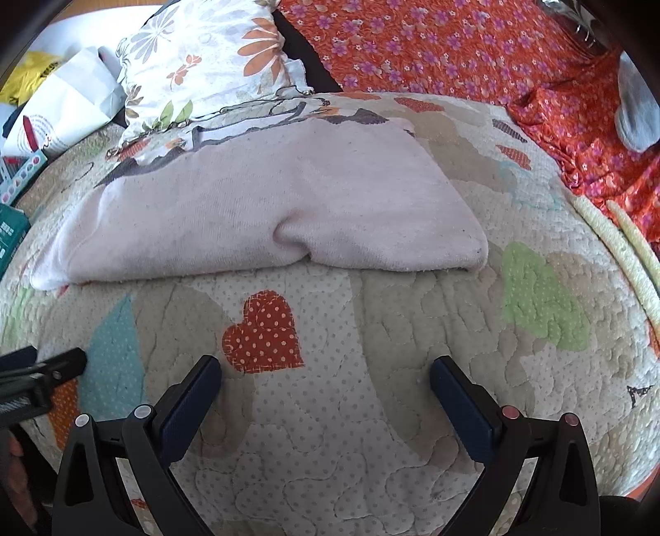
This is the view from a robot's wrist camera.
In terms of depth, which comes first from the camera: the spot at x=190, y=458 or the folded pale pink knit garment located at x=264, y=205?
spot at x=190, y=458
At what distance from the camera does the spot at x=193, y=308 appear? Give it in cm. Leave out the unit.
12.8
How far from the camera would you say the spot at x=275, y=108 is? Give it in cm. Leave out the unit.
33.8
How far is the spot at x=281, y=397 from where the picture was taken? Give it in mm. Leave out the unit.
100
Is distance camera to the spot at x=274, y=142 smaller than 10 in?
Yep.
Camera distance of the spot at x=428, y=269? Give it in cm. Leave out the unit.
12.9
